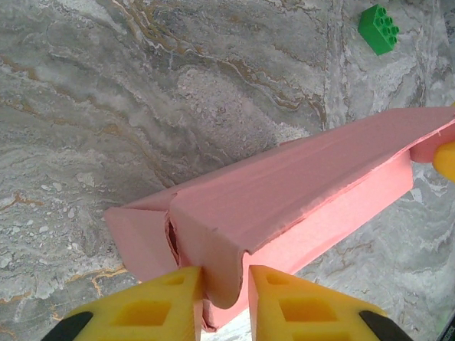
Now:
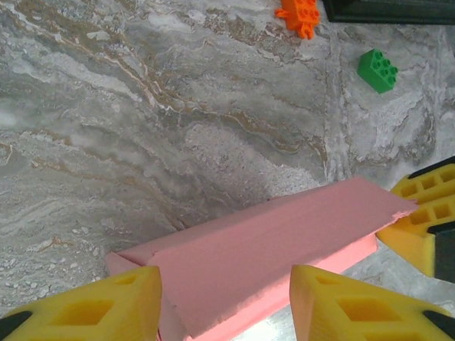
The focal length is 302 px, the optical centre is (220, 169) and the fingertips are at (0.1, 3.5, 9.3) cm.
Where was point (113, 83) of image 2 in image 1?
[91, 7]
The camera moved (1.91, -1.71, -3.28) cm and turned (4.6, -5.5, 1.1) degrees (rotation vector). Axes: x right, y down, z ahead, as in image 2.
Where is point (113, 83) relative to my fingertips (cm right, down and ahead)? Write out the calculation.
Same point in image 1: (91, 7)
Lens distortion: small
Without the rotation = (91, 7) rotated by (-4.6, 5.5, -1.1) degrees = (125, 44)
Disparity in y = 44 - 83 = -39 px
Pixels from centre = 44 - 169 = -125 px
Depth = (focal length * move down - pixels from centre * move ahead) / disparity = (302 * (-1.71) - (-125) * (-3.28)) / (-39) = (-516.42 - 410) / (-39) = -926.42 / (-39) = 23.8 cm
Right of the camera = (x - centre x) * depth / focal length = (113 - 220) * 23.8 / 302 = -8.4 cm
Down from the camera = (y - centre y) * depth / focal length = (83 - 169) * 23.8 / 302 = -6.8 cm
Offset = (right, down, depth) - fingertips = (-8.4, -6.8, 23.8) - (0.1, 3.5, 9.3) = (-8.5, -10.3, 14.5) cm
Would closing now pinch that exact spot? no
